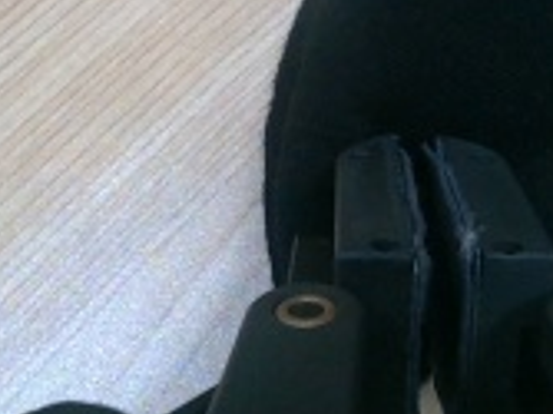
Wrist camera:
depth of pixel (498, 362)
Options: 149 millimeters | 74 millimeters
74 millimeters
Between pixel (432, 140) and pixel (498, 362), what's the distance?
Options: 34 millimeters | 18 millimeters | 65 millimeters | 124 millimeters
34 millimeters
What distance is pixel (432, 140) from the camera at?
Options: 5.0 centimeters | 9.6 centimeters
9.6 centimeters
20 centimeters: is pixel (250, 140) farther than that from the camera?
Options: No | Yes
No
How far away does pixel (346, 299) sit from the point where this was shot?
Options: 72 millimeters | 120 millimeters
72 millimeters
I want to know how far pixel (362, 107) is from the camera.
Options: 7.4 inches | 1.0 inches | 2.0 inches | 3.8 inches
3.8 inches
